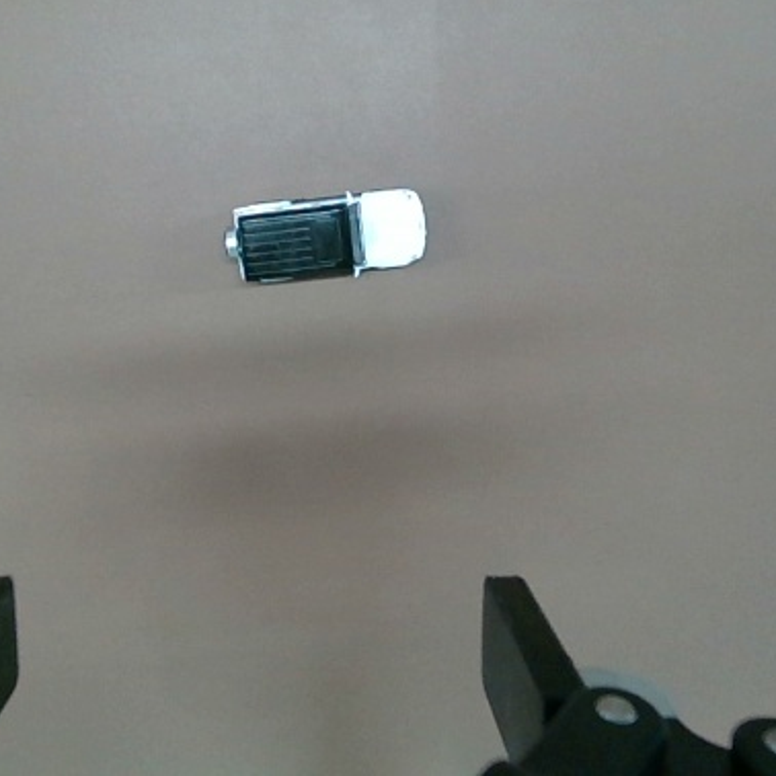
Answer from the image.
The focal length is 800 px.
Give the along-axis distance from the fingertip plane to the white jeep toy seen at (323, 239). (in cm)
36.2 centimeters
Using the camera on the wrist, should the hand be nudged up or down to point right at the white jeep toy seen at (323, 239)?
up
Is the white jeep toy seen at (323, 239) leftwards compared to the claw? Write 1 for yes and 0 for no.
0
